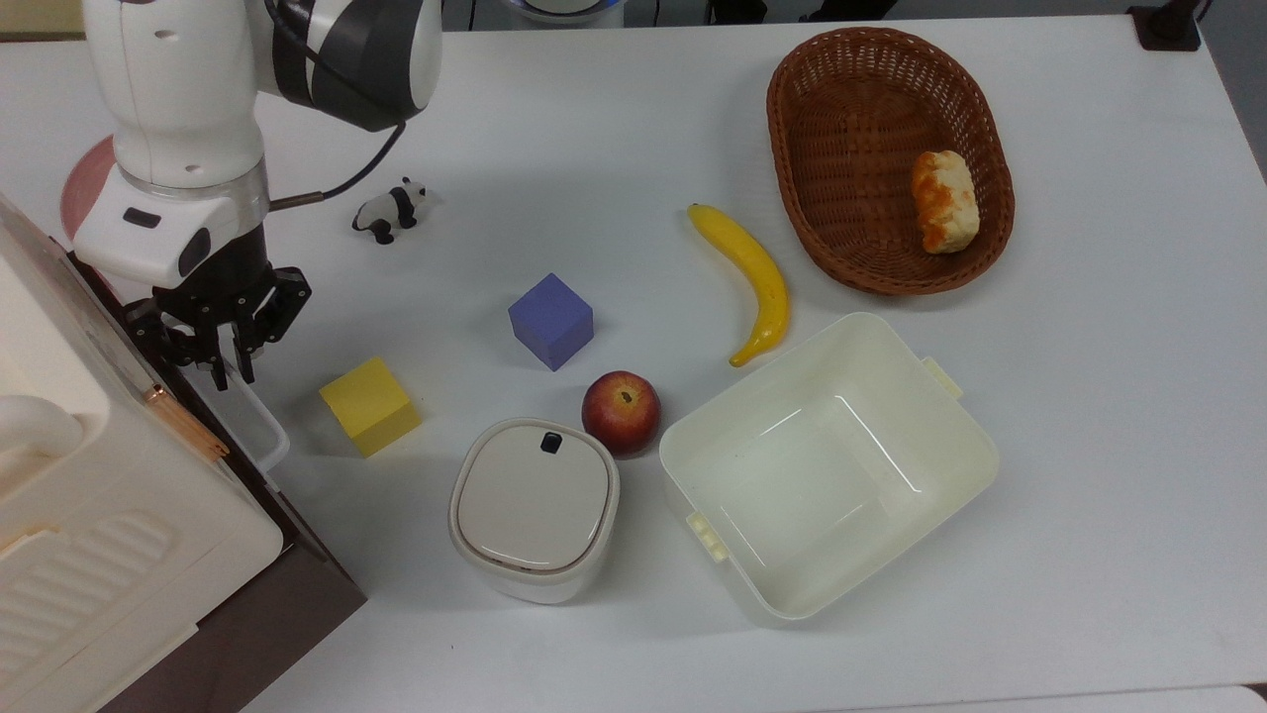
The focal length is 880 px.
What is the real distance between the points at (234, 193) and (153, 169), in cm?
4.6
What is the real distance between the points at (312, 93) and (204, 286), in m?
0.155
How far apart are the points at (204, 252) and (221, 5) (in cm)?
15.4
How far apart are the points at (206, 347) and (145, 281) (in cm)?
15.3
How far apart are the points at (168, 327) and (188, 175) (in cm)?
18.1
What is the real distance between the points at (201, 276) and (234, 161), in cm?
9.8
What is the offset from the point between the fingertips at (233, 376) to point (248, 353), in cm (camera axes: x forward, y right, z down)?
-2.7, 2.5, -2.0
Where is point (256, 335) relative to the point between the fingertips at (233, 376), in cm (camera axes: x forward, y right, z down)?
-2.9, 3.2, -3.4
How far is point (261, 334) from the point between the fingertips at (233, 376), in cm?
5.6
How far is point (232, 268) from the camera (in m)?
0.608
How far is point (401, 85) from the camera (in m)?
0.564
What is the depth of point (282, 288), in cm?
68.8
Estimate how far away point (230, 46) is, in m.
0.497
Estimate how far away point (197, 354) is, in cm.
68.6
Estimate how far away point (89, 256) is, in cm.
52.9
